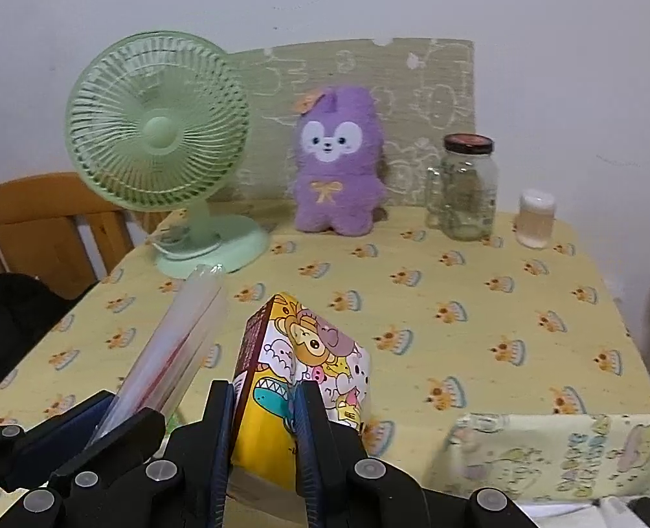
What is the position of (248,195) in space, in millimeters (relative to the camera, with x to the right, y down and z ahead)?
(-138, -127, 720)

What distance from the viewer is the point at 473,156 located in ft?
1.622

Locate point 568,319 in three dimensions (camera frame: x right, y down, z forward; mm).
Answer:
(277, 56, 386)

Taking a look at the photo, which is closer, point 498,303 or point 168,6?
point 498,303

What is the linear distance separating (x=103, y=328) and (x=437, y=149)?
556mm

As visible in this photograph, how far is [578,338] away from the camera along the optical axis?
1.178 ft

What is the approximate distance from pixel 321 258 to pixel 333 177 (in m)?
0.118

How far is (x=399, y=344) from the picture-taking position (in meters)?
0.383

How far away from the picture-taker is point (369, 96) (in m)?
0.568

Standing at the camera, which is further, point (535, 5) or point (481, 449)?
point (535, 5)

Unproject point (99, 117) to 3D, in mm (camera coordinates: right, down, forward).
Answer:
(-237, -166, 362)

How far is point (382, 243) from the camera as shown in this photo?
56.5 centimetres

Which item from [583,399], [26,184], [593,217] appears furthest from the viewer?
[26,184]

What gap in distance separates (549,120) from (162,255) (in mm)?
647

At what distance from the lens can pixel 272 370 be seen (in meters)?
0.120

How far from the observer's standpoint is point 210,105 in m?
0.401

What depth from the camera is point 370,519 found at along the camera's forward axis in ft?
0.222

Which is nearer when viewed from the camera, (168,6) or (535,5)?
(535,5)

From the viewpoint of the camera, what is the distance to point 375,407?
0.318 metres

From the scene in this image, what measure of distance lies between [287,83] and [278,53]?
0.177 ft

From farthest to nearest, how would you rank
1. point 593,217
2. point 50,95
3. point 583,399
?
1. point 50,95
2. point 593,217
3. point 583,399

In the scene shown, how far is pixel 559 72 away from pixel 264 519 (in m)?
0.686

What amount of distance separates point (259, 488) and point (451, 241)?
51.1cm
